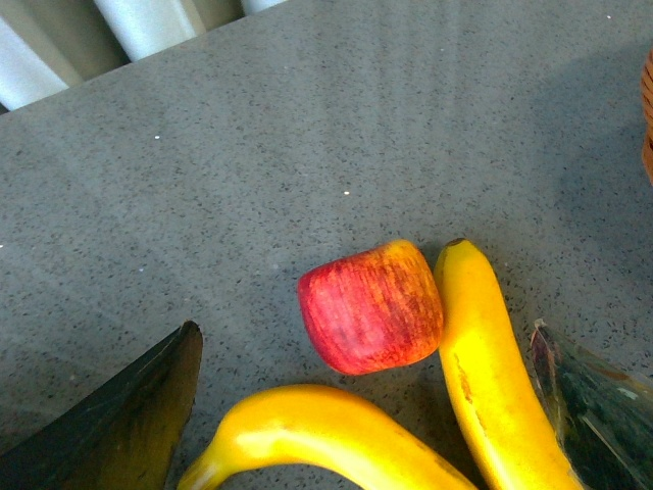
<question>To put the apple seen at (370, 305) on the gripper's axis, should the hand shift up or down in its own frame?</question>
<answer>down</answer>
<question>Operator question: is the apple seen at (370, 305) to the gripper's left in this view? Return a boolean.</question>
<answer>false</answer>
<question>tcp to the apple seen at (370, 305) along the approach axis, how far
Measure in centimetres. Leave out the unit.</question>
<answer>6.7</answer>
